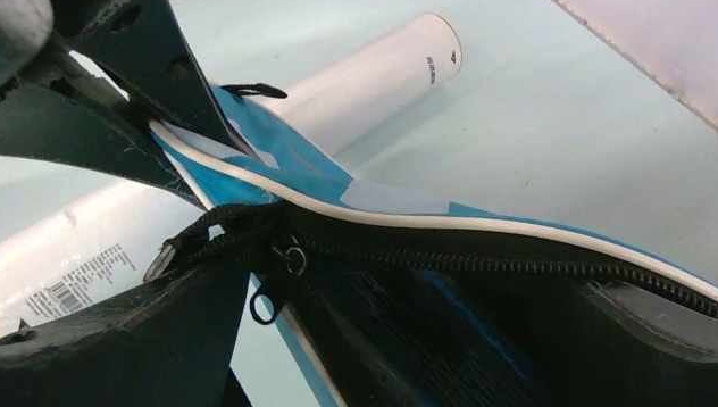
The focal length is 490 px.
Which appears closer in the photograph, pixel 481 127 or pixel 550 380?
pixel 550 380

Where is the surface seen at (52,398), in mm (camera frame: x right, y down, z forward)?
(-40, 25, 66)

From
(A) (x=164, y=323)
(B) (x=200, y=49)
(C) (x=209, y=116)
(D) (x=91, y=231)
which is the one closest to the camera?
(A) (x=164, y=323)

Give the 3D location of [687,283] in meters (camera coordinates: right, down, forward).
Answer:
(0.065, 0.016, 0.093)

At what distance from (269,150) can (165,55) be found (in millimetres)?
60

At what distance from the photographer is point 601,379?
91mm

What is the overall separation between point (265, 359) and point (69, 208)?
0.151 m

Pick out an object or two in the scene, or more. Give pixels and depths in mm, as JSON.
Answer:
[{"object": "white tube", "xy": [366, 81], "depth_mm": 399}]

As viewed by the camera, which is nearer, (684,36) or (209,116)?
(209,116)

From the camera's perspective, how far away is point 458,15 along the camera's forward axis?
21.50 inches

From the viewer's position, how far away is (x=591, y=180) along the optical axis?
0.409m

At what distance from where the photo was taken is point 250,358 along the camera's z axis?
31.3 cm

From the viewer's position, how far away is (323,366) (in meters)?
0.119

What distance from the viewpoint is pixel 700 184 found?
0.408 meters

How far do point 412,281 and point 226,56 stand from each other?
16.61 inches

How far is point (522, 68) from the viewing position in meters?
0.493

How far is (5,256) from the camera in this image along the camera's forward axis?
0.282 metres

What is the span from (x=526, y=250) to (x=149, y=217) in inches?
10.81
